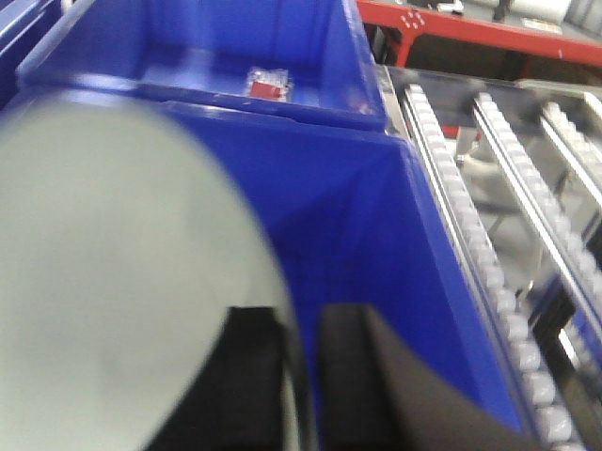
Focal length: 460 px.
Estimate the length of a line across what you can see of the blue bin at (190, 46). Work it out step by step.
True size ~ 34.4 cm
Edges: (51, 32), (372, 66)
Size in the image = sqrt((372 - 51)**2 + (66 - 32)**2) = 323 px
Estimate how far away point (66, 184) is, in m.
0.164
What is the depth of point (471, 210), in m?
0.662
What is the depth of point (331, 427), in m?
0.074
